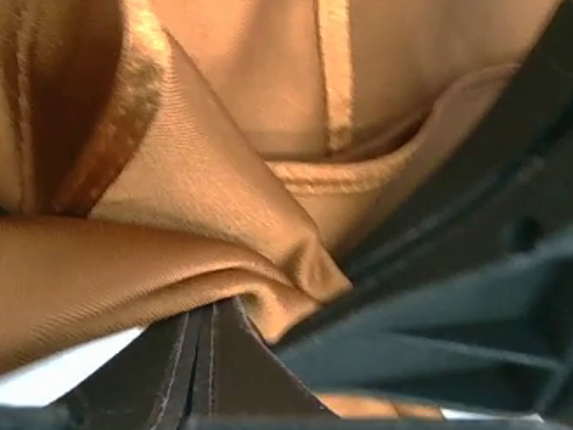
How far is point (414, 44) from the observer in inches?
7.32

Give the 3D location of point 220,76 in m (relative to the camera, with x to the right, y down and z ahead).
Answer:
(-0.014, -0.030, 0.148)

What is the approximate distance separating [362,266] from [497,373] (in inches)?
2.03

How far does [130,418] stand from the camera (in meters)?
0.07

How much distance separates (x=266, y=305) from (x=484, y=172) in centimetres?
6.0

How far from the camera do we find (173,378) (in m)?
0.09

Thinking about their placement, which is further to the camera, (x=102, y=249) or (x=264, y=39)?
(x=264, y=39)

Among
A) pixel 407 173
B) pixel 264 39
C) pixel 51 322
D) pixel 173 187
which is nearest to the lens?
pixel 51 322

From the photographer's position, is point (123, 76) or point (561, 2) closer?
point (123, 76)

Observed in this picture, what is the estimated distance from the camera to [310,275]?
0.551 feet

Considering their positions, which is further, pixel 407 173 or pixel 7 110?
pixel 407 173

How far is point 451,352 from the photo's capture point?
0.18 meters

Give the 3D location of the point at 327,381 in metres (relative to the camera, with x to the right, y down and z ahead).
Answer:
(0.011, 0.044, 0.182)

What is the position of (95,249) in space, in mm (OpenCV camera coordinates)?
(-33, 6, 116)

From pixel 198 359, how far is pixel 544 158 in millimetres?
97

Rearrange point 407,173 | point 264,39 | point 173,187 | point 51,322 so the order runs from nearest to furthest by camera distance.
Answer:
point 51,322 < point 173,187 < point 264,39 < point 407,173

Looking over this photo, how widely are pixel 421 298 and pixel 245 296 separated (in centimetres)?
4.7

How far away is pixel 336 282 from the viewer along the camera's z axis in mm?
173

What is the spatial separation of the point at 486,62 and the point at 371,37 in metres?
0.05

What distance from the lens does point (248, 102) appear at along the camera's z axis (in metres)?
0.16

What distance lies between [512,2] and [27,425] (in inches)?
7.84

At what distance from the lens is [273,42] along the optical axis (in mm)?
157

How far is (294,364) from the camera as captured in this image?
0.577 feet
